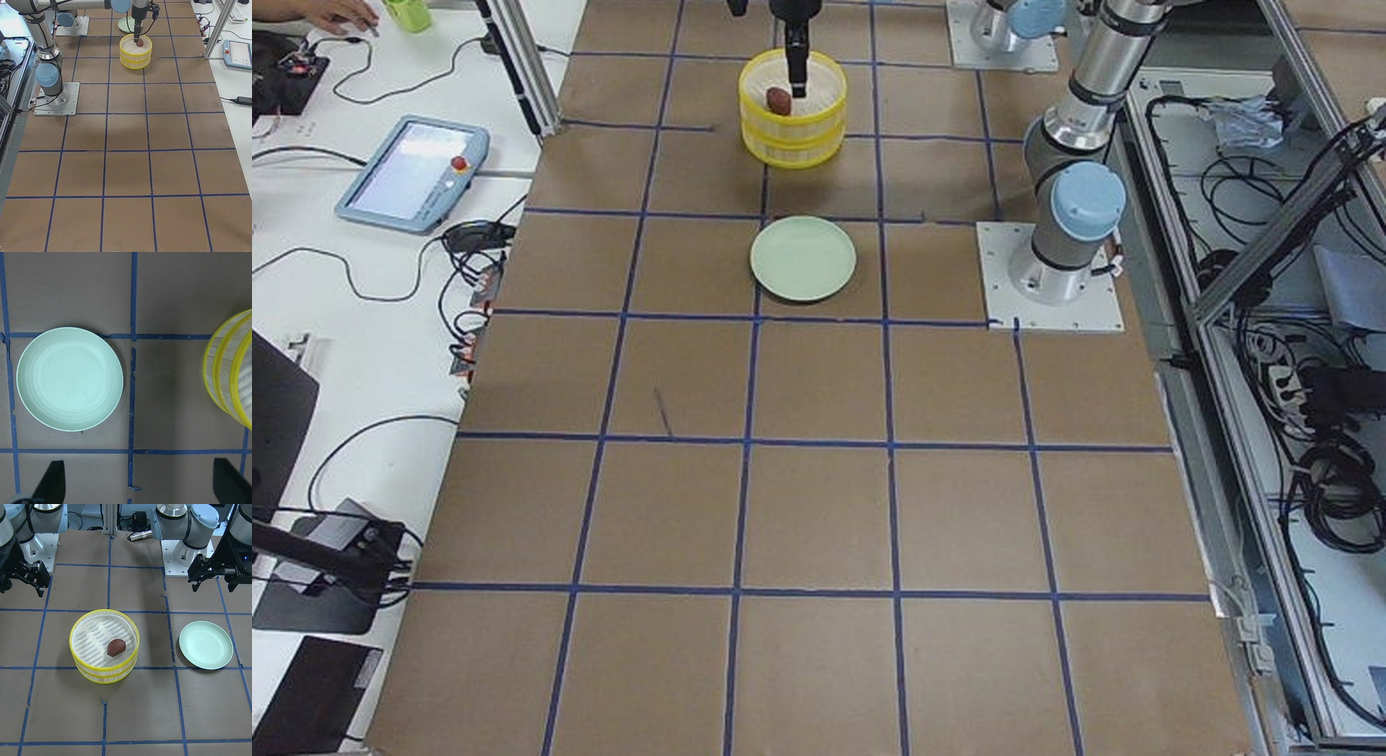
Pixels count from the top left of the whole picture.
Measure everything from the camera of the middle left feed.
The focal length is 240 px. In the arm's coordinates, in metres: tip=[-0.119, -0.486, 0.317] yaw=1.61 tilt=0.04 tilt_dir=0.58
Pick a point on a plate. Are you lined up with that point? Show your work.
Plate: at (69, 386)
Spot straight below the gripper: (123, 385)
Gap right in the image ≈ -0.105 m
Gap up in the image ≈ -0.002 m
Image right, in the arm's axes = (cos(yaw), sin(yaw)) = (cos(1.61), sin(1.61)) = (-0.039, 0.999)
Image up, in the arm's axes = (-sin(yaw), cos(yaw)) = (-0.999, -0.039)
Move = gap right × image right + gap up × image up = -0.105 × (-0.039, 0.999) + (-0.002) × (-0.999, -0.039) = (0.006, -0.105) m
Goal = tip + move = (-0.119, -0.486) + (0.006, -0.105) = (-0.113, -0.591) m
Distance to move = √(0.006² + (-0.105)²) = 0.105 m
Lined up (within 0.02 m)? 0.105 ≥ 0.02, so no
